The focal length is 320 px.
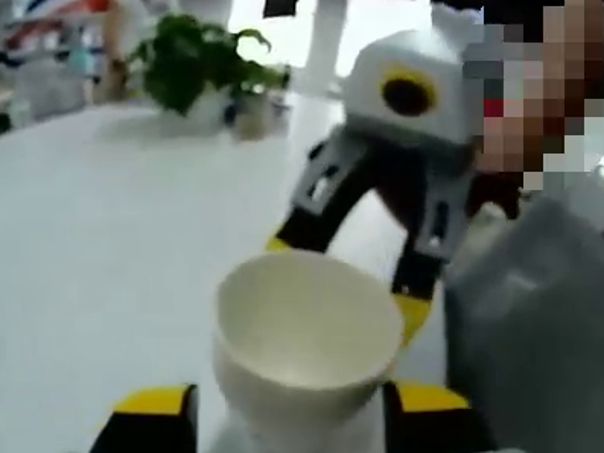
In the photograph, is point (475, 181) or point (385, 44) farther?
point (475, 181)

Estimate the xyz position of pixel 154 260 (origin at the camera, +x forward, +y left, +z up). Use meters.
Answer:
(0.301, 0.148, -0.033)

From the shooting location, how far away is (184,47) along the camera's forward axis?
591mm

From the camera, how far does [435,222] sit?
162 mm

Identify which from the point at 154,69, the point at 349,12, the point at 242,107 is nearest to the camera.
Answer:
the point at 154,69

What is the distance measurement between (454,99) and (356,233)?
0.965ft

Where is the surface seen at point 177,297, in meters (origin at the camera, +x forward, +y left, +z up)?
(0.263, 0.108, -0.061)

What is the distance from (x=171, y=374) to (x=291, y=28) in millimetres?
5782

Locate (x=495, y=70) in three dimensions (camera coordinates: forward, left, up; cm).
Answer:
(12.5, -9.5, 7.8)

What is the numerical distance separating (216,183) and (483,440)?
48.4 cm

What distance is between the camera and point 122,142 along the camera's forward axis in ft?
2.080

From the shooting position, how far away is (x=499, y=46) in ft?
0.396

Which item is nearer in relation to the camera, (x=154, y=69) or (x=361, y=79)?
(x=361, y=79)

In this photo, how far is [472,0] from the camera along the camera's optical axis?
3442mm

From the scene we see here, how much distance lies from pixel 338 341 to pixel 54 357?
0.693 ft

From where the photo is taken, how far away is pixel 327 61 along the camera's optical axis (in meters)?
4.885

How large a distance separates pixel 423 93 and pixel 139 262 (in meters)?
0.288

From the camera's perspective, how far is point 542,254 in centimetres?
25.7

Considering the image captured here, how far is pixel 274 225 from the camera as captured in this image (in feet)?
1.320

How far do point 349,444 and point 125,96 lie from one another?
1.414 m

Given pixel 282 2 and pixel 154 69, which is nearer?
pixel 154 69

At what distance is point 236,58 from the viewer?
664 millimetres

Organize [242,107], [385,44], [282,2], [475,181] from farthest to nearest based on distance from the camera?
[282,2] → [242,107] → [475,181] → [385,44]
